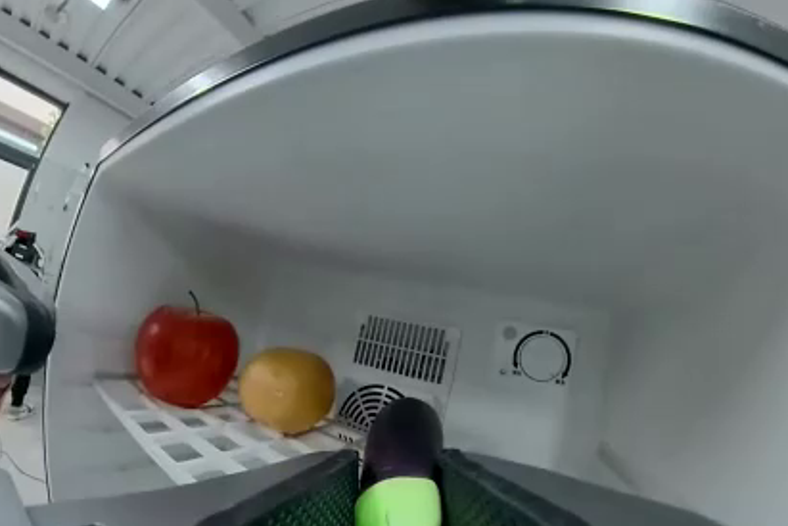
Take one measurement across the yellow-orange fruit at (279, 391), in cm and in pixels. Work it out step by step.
True size: about 6.4 cm
Opposite edges: (238, 391), (334, 391)
Apparent size = 334 - 238 = 96 px
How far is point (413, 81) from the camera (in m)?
0.062
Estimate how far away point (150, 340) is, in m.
0.162
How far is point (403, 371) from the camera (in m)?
0.251
